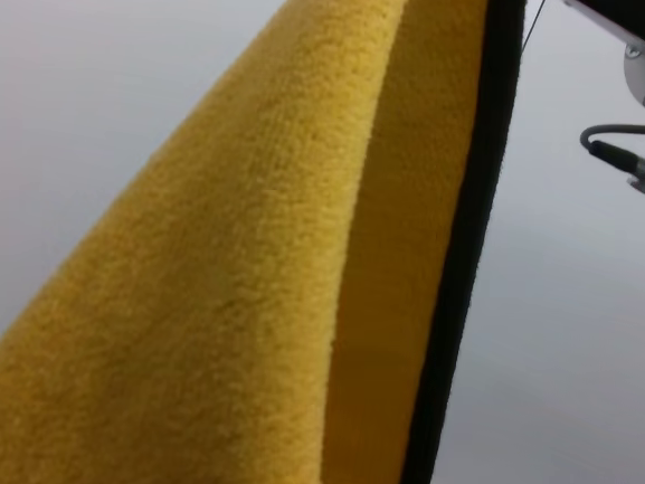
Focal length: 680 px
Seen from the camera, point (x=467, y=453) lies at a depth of 79.6 cm.
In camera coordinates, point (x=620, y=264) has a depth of 76.6 cm.
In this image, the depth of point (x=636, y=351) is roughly 74.6 cm.
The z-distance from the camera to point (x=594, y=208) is 78.6 cm.
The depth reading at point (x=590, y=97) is 80.7 cm.
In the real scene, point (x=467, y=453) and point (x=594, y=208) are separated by 31.8 cm, point to point.
